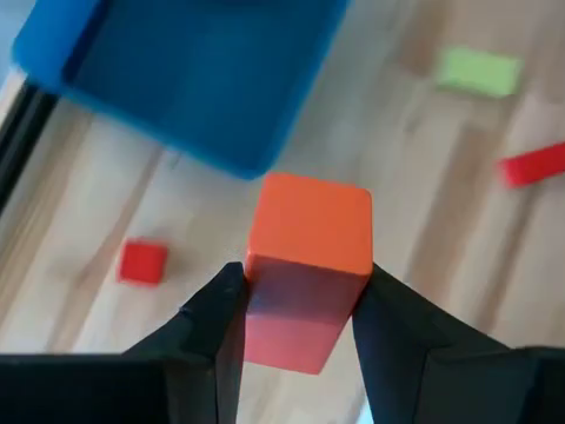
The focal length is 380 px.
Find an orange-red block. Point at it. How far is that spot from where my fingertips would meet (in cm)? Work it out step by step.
Where the fingertips would meet: pixel (299, 282), depth ≈ 11.0 cm
Orange-red block: pixel (311, 240), depth ≈ 9.1 cm
Ahead = object depth - fingertip depth = 9.1 - 11.0 = -1.9 cm
Right of the fingertips ≈ 0.1 cm
Down from the fingertips ≈ -1.3 cm
Total distance = √(ahead² + right² + down²) = √((-1.9)² + 0.1² + (-1.3)²) = 2.3 cm
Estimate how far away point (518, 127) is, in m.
0.333
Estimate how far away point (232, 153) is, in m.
0.314
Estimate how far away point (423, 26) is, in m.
0.334
